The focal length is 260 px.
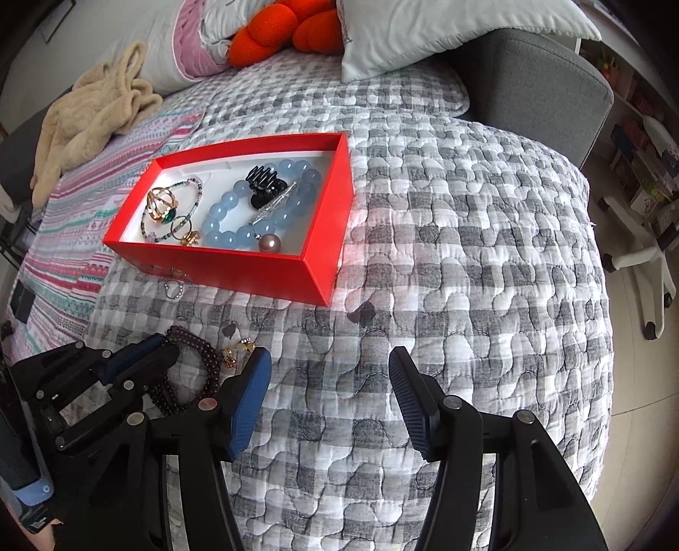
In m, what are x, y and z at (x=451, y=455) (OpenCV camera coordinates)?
(0.031, 0.045, 0.053)

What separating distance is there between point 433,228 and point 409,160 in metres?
0.075

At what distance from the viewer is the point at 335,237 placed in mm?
153

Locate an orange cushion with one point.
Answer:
(272, 38)

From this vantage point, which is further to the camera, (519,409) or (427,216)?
(427,216)

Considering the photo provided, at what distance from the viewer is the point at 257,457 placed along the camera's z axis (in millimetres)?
123

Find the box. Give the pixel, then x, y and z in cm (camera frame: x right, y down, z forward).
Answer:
[272, 271], at (-2.9, -0.7, 12.4)

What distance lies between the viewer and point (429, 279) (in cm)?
15.1

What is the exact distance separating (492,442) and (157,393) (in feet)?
0.636

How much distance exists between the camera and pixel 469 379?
4.90 inches

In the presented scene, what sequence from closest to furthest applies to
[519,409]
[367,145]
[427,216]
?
[519,409] → [427,216] → [367,145]

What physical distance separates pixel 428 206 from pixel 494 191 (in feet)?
0.209

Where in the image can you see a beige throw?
(94, 105)

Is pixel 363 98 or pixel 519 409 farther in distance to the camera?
pixel 363 98

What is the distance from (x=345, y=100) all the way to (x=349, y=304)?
0.981ft

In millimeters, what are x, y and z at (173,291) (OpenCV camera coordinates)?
(-127, 4, 182)

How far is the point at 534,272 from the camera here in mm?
142

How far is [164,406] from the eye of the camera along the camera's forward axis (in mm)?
139

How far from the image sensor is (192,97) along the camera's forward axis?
492 mm

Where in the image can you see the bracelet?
[204,359]

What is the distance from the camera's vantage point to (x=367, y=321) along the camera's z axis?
14.7cm
